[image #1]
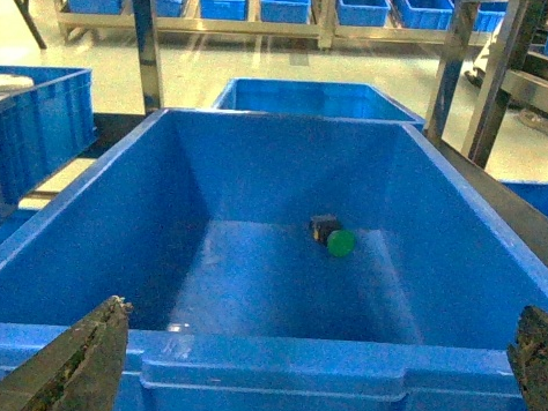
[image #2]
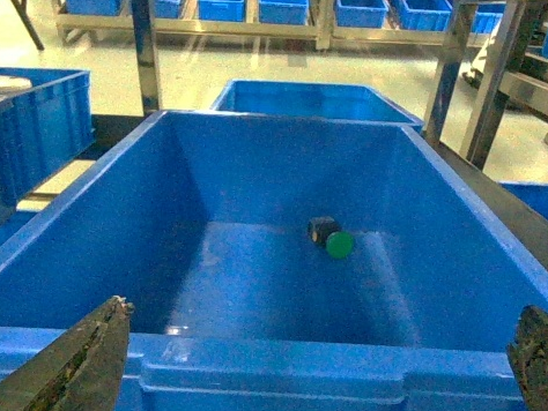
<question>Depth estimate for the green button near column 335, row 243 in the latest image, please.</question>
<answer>629 millimetres</answer>
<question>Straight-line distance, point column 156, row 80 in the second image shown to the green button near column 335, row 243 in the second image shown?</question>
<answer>597 millimetres</answer>
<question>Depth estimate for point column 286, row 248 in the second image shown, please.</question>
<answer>649 millimetres</answer>
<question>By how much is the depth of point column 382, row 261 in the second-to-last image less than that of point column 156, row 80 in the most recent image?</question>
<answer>381 millimetres</answer>
